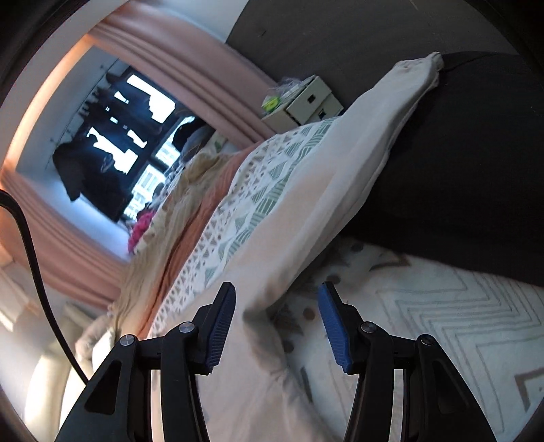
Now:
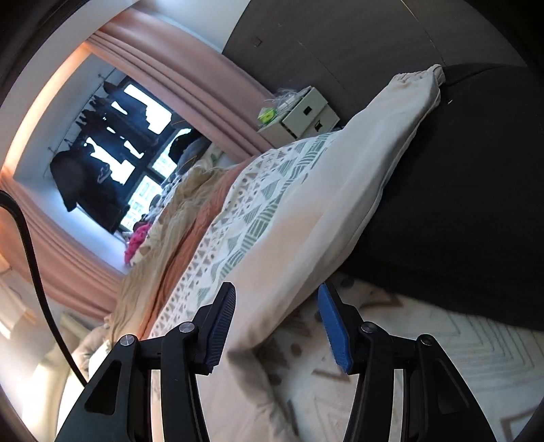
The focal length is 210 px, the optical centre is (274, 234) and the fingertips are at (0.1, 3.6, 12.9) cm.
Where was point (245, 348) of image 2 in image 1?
[260, 308]
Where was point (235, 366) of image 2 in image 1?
[249, 327]
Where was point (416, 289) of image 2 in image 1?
[424, 249]
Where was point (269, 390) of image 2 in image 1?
[282, 356]
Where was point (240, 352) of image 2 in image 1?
[255, 312]
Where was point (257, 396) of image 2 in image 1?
[270, 362]
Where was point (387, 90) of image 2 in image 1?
[390, 74]
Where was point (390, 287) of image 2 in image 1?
[398, 248]
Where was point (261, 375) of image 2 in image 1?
[274, 339]
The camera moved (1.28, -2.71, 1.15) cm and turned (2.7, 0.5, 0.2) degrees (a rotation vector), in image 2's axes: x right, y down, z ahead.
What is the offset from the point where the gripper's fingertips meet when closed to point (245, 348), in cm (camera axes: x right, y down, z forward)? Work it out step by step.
Match in image 1: (260, 308)
Lens distortion: too large to triangulate
Estimated depth ≈ 17.0 cm
Right of the camera ≈ -2.7 cm
Down from the camera ≈ 10.4 cm
Offset = (right, down, depth) − fingertips = (-2.7, 10.4, 17.0) − (0.1, 3.6, 12.9) = (-2.8, 6.8, 4.1) cm
Between the fingers? no
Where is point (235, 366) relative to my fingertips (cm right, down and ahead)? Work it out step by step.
Match in image 1: (249, 327)
Lens distortion: too large to triangulate
Estimated depth ≈ 17.0 cm
Right of the camera ≈ -3.7 cm
Down from the camera ≈ 12.5 cm
Offset = (right, down, depth) − fingertips = (-3.7, 12.5, 17.0) − (0.1, 3.6, 12.9) = (-3.8, 8.9, 4.1) cm
Between the fingers? no
